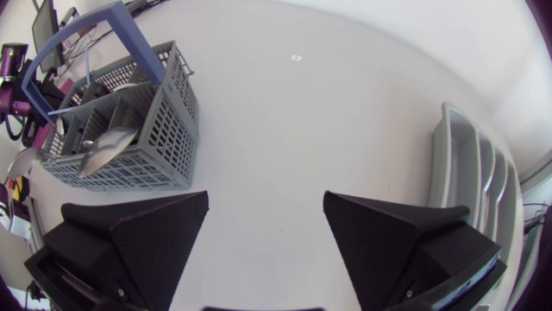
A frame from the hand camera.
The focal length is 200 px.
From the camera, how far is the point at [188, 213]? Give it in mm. 80mm.
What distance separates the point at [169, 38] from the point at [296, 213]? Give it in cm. 51.4cm.
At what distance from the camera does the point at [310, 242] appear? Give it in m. 0.195m.
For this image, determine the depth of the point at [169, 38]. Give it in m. 0.421m.
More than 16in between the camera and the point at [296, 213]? No.
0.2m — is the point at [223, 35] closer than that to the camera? No.
